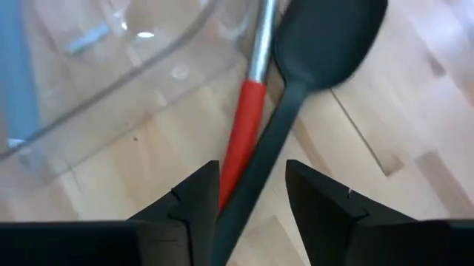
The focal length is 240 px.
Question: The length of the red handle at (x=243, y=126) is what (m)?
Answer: The maximum extent of the red handle at (x=243, y=126) is roughly 0.089 m.

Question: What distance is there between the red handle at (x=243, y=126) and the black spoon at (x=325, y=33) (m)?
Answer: From the red handle at (x=243, y=126) to the black spoon at (x=325, y=33) it is 0.096 m.

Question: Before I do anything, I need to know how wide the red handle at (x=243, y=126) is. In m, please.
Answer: For the red handle at (x=243, y=126), the width is 0.018 m.

